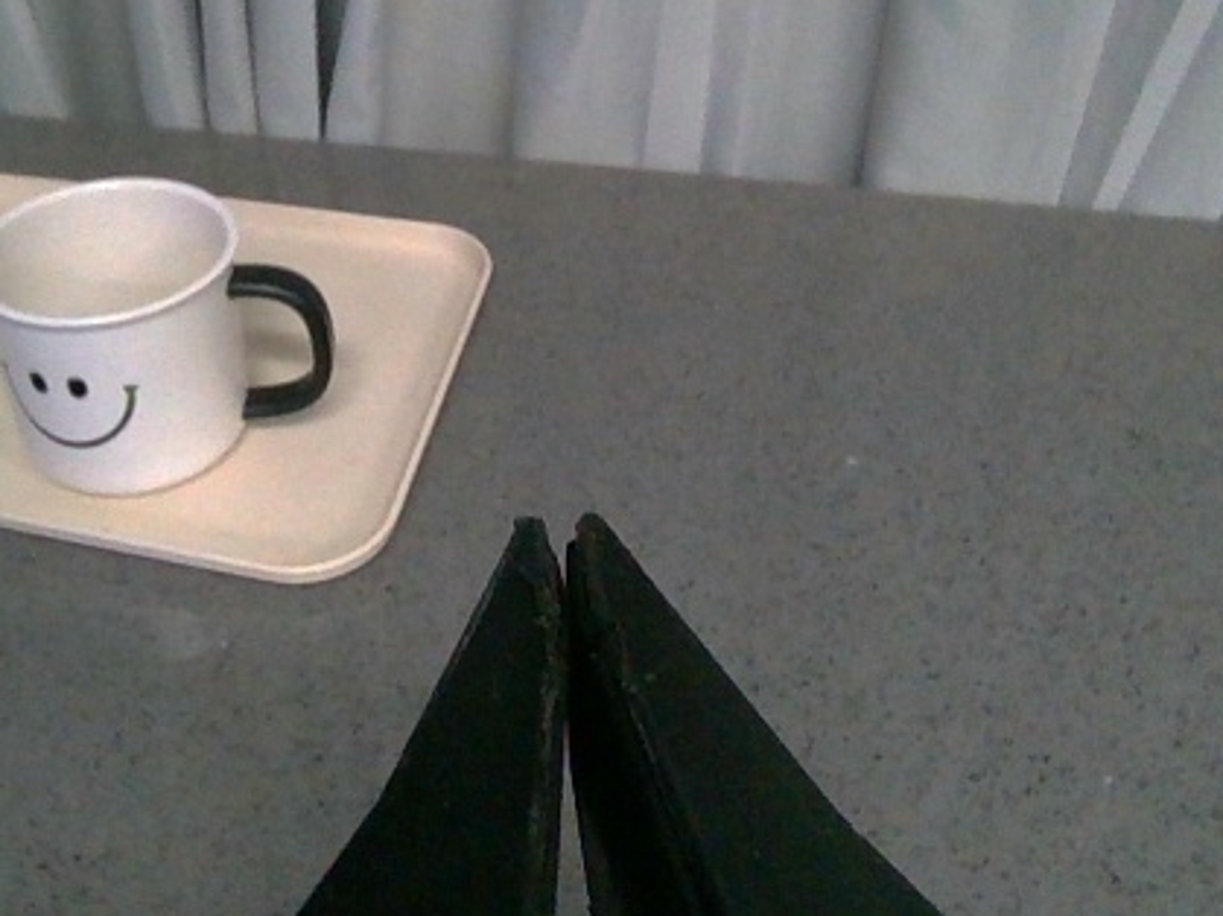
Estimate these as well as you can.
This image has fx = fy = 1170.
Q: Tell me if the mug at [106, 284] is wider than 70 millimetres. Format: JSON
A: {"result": true}
